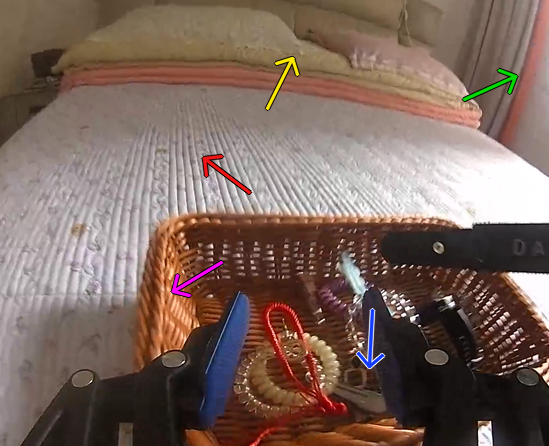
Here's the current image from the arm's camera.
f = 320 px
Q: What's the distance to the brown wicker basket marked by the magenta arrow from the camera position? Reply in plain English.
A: The depth is 7.5 inches.
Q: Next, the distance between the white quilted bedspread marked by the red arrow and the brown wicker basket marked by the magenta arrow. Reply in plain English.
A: Best guess: 12.4 inches.
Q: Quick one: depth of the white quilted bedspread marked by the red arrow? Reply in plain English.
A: Close to 18.4 inches.
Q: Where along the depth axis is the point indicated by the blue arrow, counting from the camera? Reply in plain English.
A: The camera is 7.6 inches from the point indicated by the blue arrow.
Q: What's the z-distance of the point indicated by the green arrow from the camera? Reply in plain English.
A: The depth is 54.7 inches.
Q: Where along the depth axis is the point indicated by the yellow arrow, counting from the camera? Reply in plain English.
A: It's 37.0 inches away.
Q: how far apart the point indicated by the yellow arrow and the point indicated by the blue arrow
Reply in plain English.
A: 38.7 inches or so.
